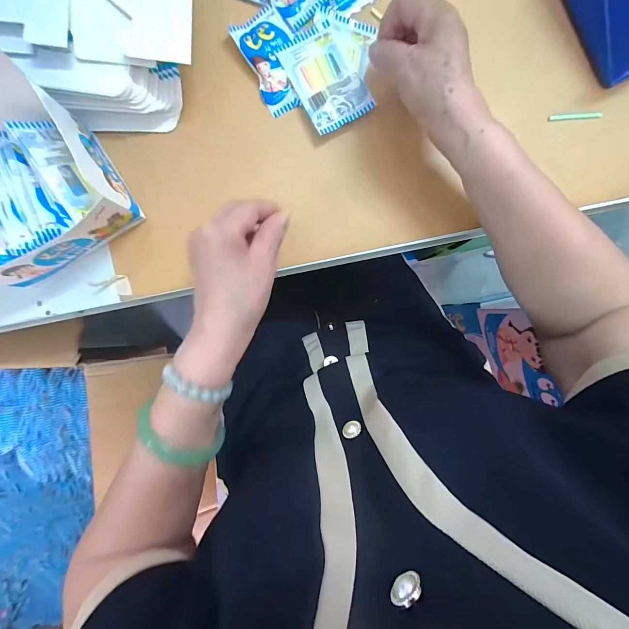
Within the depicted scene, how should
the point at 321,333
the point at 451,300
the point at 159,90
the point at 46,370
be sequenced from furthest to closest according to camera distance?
1. the point at 451,300
2. the point at 46,370
3. the point at 321,333
4. the point at 159,90

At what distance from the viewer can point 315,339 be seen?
0.445 meters

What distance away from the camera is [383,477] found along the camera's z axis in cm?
22.0

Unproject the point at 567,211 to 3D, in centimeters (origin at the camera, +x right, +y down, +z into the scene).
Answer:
(21.2, -8.6, 27.0)

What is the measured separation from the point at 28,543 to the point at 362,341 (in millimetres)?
791

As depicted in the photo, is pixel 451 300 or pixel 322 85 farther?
pixel 451 300

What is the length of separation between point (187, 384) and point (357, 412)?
15.3 cm

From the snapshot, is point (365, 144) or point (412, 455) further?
point (365, 144)

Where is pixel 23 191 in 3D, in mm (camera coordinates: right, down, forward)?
(-263, -111, 290)

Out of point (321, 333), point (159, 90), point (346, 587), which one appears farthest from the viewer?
point (321, 333)

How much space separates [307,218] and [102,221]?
199 millimetres

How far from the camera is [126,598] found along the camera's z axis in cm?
22.0

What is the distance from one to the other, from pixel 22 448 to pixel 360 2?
772 mm

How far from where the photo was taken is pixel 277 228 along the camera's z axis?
0.889ft

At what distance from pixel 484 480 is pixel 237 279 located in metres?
0.208

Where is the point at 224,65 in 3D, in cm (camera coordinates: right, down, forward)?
(-9.6, -26.5, 34.3)

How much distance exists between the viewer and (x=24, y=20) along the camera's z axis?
0.894 feet

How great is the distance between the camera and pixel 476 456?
0.682 ft

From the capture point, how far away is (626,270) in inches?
10.64

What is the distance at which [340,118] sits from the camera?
0.336 meters

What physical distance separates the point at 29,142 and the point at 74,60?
89mm

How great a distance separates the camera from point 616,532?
15.3 centimetres

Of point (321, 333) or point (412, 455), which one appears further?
point (321, 333)
